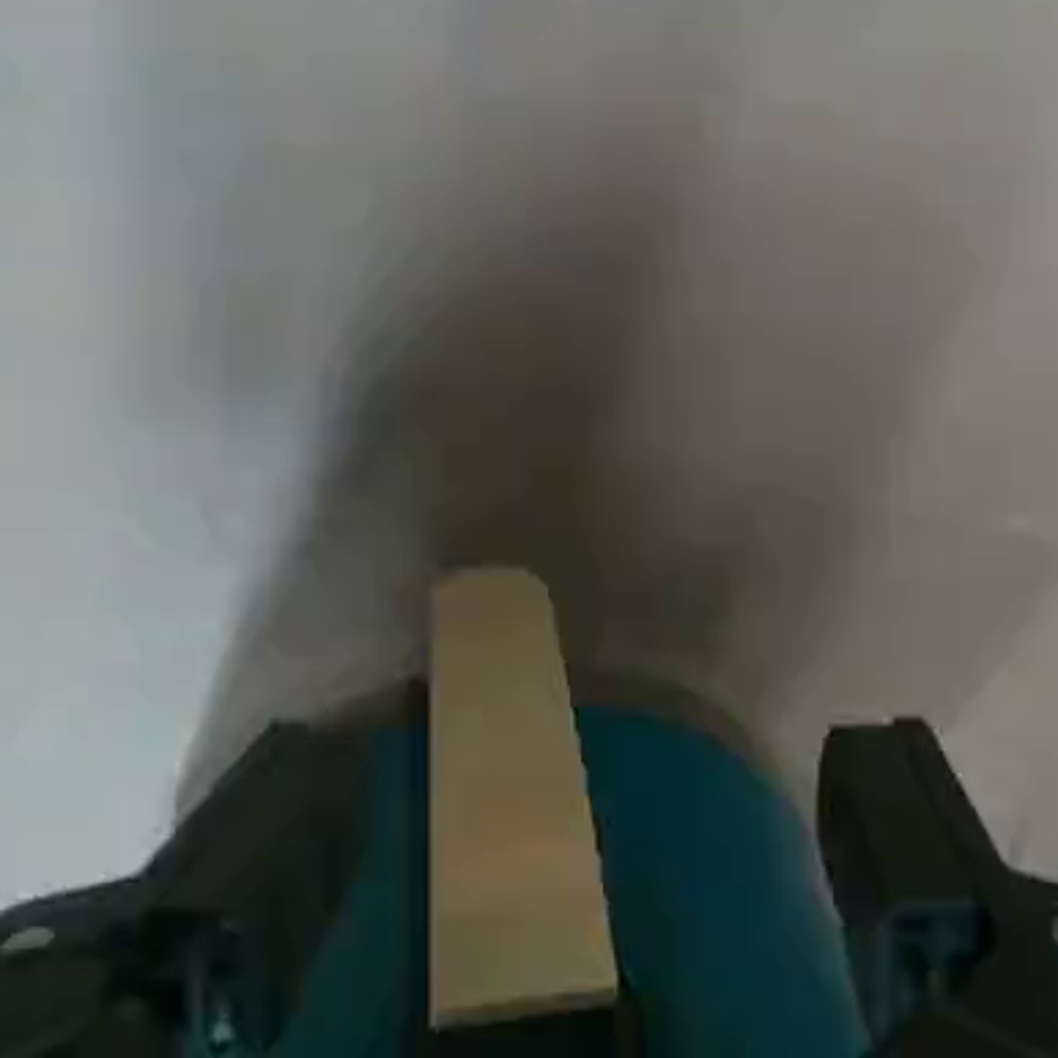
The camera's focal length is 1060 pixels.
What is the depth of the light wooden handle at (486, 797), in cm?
23.3
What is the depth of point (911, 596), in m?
0.350
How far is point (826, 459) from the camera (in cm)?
31.8
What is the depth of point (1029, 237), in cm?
29.7
